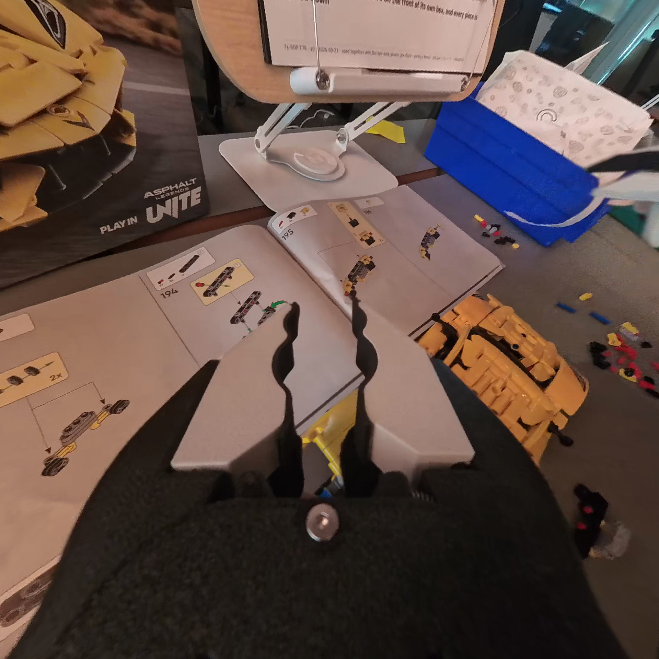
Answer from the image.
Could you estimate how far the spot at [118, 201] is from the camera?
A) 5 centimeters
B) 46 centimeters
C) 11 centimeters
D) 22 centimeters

D

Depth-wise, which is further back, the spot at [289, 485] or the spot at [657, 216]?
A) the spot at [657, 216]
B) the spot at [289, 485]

A

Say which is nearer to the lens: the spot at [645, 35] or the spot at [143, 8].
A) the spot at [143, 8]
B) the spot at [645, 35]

A

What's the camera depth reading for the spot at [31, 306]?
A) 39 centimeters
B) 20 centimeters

B

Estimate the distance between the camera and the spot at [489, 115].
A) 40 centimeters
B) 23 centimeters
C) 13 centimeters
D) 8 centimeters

A

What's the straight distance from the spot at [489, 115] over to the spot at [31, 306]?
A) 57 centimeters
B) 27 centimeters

A

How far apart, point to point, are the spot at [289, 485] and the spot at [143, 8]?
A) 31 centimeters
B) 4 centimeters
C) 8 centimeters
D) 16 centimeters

A

